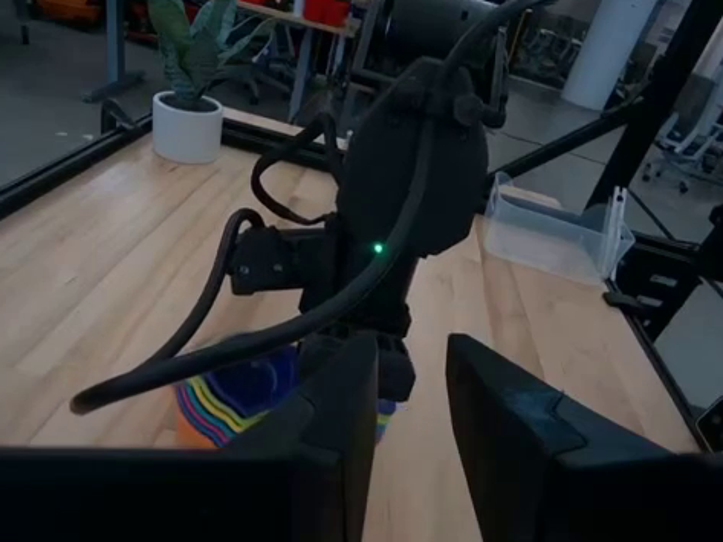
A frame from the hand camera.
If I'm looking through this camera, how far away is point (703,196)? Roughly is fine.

Around 437 cm.

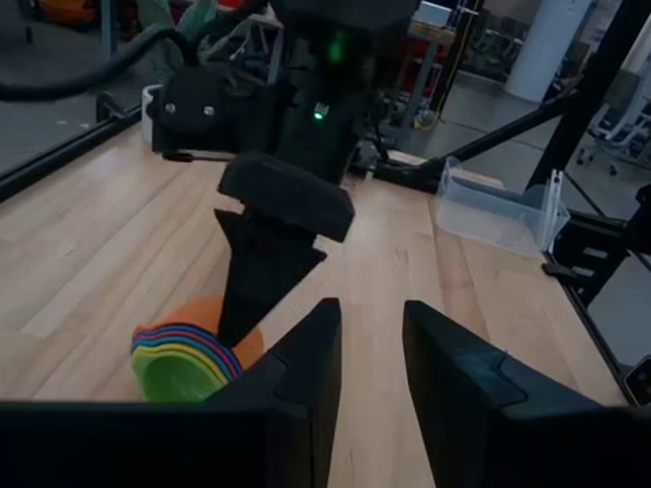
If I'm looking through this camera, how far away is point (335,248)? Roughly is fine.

Around 58 cm.

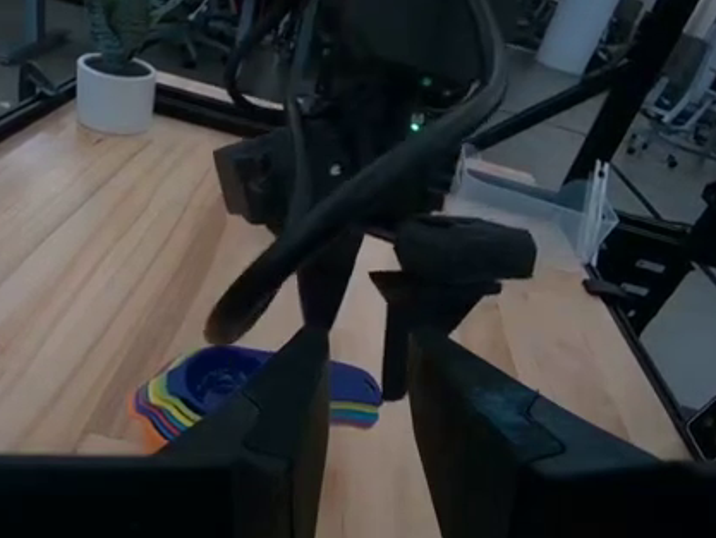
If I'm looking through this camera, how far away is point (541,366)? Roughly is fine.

Around 54 cm.

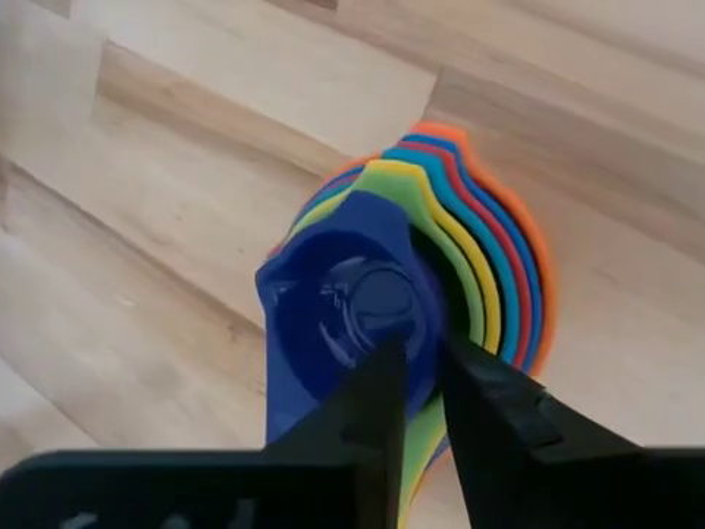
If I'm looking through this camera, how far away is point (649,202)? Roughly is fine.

Around 15 cm.

